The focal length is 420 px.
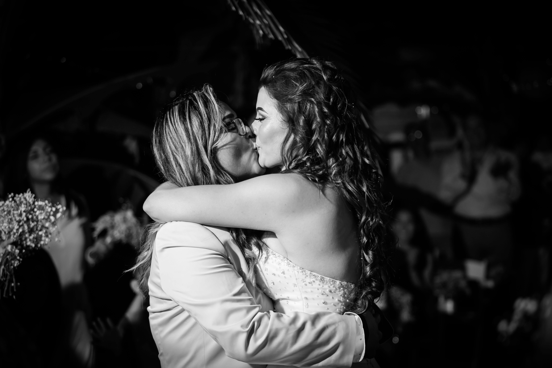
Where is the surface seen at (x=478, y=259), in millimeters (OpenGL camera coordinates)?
(1957, -735, -4047)

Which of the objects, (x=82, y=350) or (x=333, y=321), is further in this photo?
(x=82, y=350)

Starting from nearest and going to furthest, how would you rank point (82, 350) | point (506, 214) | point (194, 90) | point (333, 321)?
point (333, 321), point (194, 90), point (82, 350), point (506, 214)

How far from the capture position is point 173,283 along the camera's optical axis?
1.37 meters

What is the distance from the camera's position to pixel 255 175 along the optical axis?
1.85m

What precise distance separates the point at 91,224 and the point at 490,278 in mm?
3566

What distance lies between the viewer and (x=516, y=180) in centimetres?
413

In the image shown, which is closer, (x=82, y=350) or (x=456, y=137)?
(x=82, y=350)

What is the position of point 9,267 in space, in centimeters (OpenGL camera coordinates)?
(-130, -41, -204)

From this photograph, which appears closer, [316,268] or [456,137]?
[316,268]

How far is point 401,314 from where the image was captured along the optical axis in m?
3.95

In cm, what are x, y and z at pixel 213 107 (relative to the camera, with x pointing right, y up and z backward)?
(-24, 30, -164)

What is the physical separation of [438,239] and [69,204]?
3.29 metres

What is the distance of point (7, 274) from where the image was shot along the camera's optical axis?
2035 millimetres

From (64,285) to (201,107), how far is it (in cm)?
147

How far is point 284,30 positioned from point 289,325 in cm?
158

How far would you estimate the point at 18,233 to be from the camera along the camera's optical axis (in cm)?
208

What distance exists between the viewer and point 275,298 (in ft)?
5.22

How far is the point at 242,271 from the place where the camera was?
1.50 meters

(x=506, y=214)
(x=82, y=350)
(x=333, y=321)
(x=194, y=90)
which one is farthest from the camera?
(x=506, y=214)

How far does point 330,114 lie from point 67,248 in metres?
1.73

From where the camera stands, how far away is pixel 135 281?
261 cm

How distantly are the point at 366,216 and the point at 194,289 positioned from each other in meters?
0.71
